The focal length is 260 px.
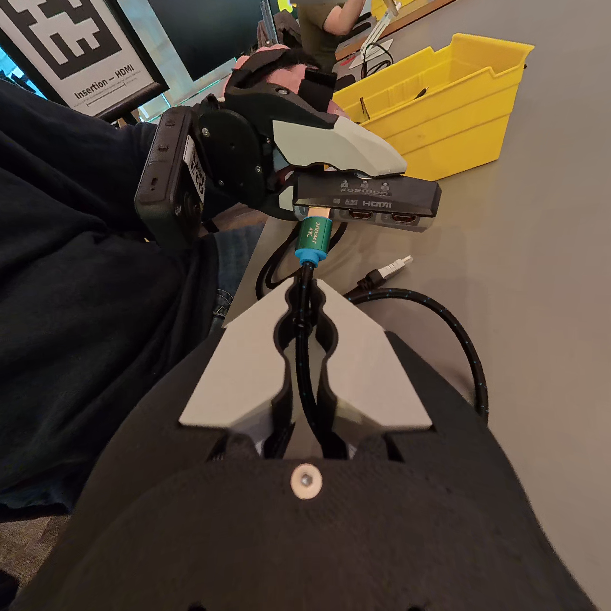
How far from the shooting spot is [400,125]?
28.6cm

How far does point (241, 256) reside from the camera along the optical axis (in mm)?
432

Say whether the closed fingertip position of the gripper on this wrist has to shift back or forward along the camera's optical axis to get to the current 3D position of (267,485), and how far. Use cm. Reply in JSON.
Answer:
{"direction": "back", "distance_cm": 10.4}

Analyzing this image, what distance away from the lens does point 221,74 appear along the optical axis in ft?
11.676

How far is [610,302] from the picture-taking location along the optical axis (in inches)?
6.89

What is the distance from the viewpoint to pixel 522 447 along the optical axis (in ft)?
0.481

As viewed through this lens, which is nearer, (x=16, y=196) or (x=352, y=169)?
(x=352, y=169)

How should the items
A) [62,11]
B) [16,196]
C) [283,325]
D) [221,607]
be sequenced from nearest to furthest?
[221,607]
[283,325]
[16,196]
[62,11]

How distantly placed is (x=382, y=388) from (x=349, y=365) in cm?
1.2

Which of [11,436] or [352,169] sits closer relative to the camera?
[352,169]

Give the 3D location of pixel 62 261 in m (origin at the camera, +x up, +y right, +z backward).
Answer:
(0.045, -0.253, -0.266)

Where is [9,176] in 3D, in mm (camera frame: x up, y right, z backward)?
(132, -304, -263)

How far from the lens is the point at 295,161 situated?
18.3 centimetres

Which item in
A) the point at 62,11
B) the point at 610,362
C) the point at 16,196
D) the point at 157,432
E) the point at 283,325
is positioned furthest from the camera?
the point at 62,11

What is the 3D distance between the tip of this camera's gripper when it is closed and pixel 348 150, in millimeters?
90

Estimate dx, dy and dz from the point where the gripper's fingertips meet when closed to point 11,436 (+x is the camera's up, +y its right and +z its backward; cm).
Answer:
(-12.4, -24.5, -6.0)

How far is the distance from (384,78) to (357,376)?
1.711 ft

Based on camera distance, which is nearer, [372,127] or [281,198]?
[281,198]

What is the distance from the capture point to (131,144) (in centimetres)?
35.9

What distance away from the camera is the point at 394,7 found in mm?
952

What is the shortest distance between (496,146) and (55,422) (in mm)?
539

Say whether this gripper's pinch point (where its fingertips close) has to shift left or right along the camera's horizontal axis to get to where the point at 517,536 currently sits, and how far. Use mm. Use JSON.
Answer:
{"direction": "right", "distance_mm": 38}

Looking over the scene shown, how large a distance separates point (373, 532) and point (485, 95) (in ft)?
1.240

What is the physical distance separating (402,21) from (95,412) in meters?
1.865

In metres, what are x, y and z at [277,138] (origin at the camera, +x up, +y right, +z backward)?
(0.113, -0.019, -0.173)

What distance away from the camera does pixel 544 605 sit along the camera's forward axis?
3.7cm

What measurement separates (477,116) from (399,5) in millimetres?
1143
